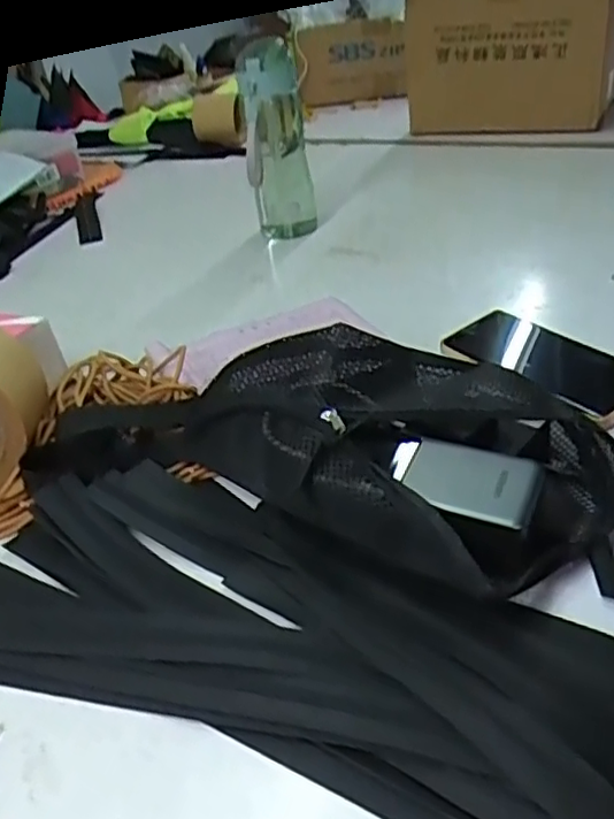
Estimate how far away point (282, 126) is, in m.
0.81
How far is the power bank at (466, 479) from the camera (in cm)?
40.6
